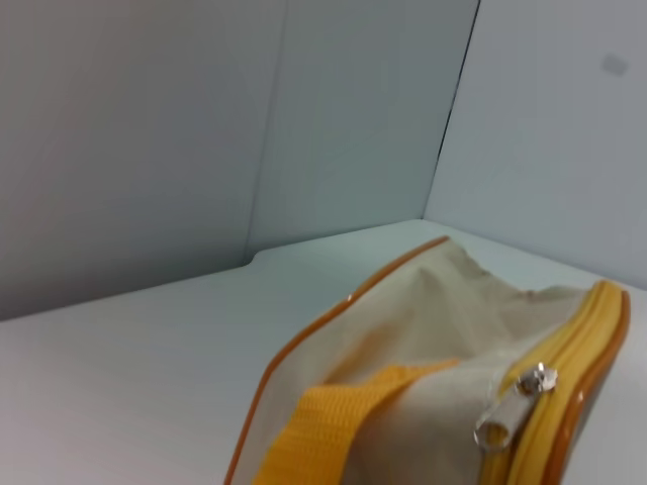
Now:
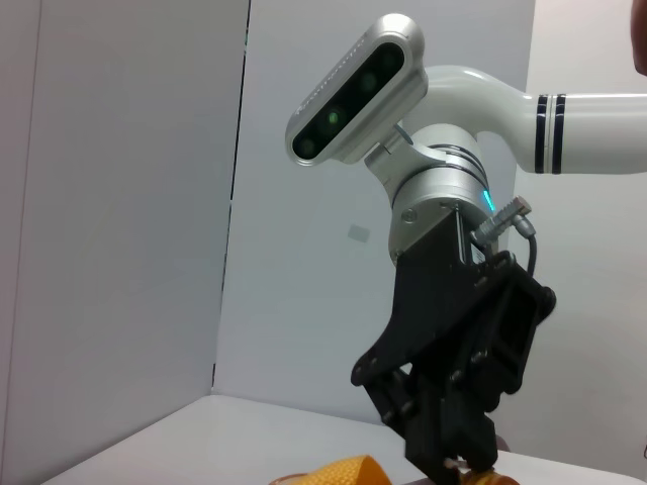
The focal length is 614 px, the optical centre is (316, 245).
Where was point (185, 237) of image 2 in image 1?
[422, 53]
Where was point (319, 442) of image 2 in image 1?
[528, 273]
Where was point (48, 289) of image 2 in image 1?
[301, 72]
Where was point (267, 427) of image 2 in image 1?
[475, 253]
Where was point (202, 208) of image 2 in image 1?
[443, 25]
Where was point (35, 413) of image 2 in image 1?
[280, 185]
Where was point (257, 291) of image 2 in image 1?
[484, 123]
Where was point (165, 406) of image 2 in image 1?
[380, 216]
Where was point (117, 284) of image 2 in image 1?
[357, 85]
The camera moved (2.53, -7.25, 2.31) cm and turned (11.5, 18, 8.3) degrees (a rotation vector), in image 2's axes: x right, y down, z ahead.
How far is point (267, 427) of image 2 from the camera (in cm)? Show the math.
In image 1: (475, 253)
Lens distortion: small
With the camera's turn undone = (475, 253) rotated by (-11.5, -18, -8.3) degrees = (288, 368)
Shift in y = 368 - 427 = -59 px
Pixels from centre = 368 - 245 = 123 px
Depth = (focal length × move down - pixels from centre × move ahead) / shift = (614 × (-7.25) - 123 × 2.31) / (-59) = (-4451.5 - 284.13) / (-59) = -4735.63 / (-59) = 80.3 cm
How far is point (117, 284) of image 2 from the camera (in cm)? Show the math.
In image 1: (357, 85)
Lens distortion: small
With the camera's turn undone = (357, 85) rotated by (-11.5, -18, -8.3) degrees = (148, 219)
Shift in y = 219 - 284 = -65 px
Pixels from centre = 219 - 245 = -26 px
Depth = (focal length × move down - pixels from centre × move ahead) / shift = (614 × (-7.25) - (-26) × 2.31) / (-65) = (-4451.5 - (-60.06)) / (-65) = -4391.44 / (-65) = 67.6 cm
